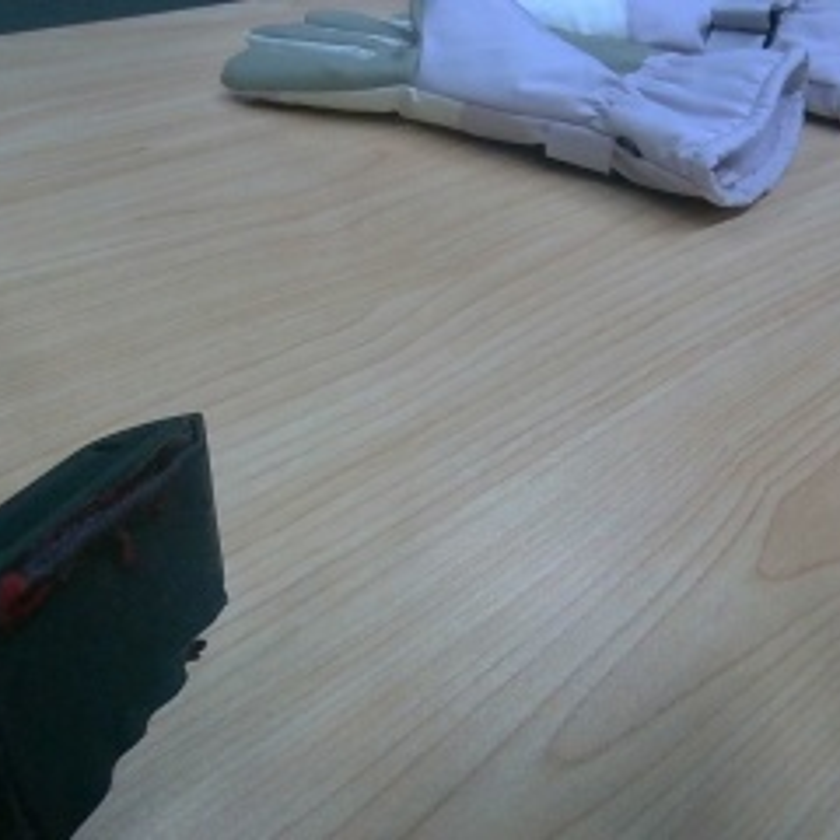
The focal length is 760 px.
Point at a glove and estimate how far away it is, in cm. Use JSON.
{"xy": [680, 120], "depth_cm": 26.2}
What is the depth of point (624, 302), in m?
0.232
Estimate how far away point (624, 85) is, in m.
0.285
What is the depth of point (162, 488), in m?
0.076
